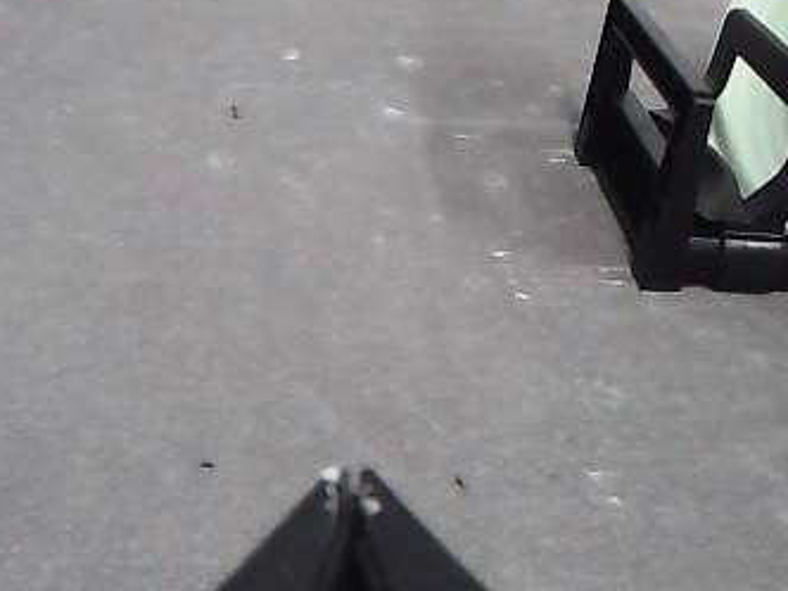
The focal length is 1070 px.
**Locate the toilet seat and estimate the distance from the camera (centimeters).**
Toilet seat not found

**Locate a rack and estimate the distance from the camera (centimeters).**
column 689, row 169, 40.3 cm

